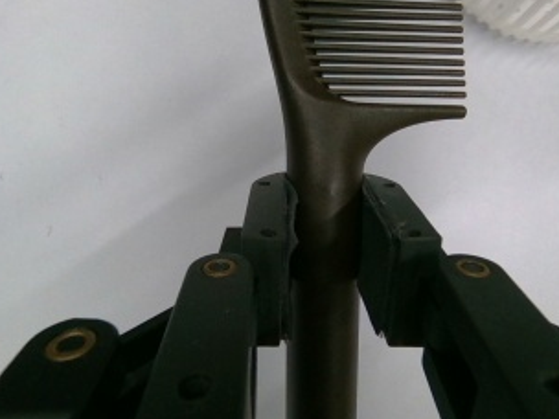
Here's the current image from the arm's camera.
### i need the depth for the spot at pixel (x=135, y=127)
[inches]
6.6 inches.

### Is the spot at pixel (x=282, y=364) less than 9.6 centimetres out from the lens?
No.

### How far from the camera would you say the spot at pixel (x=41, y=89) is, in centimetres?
17.0 centimetres.

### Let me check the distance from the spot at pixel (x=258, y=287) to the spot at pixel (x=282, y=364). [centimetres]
8.1 centimetres.

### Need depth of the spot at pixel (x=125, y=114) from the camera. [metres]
0.169 metres.

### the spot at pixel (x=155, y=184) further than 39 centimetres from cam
No.

